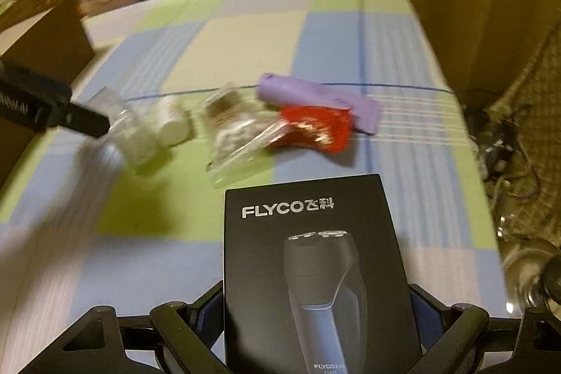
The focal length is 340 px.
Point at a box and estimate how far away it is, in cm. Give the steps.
Position in the image: (318, 303)
Edge pixels: (224, 293), (405, 278)
Apparent size = √((405 − 224)² + (293 − 278)²) = 182 px
Real size ≈ 6.7 cm
Distance from the camera = focal length × real size ÷ apparent size = 340 × 6.7 ÷ 182 = 12.5 cm
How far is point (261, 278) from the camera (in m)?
0.122
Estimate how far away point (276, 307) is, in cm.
11.6
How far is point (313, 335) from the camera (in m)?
0.110
